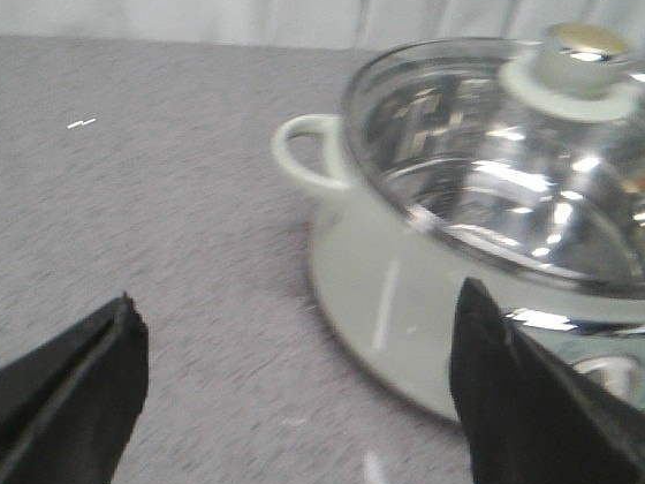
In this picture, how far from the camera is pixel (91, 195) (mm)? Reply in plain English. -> The depth at pixel (91, 195) is 452 mm.
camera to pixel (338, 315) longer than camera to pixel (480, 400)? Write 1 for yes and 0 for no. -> 1
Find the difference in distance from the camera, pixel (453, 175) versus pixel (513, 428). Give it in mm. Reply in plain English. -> The depth of pixel (453, 175) exceeds that of pixel (513, 428) by 329 mm.
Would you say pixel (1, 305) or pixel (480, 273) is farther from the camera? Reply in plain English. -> Between pixel (1, 305) and pixel (480, 273), the greater distance from the camera belongs to pixel (1, 305).
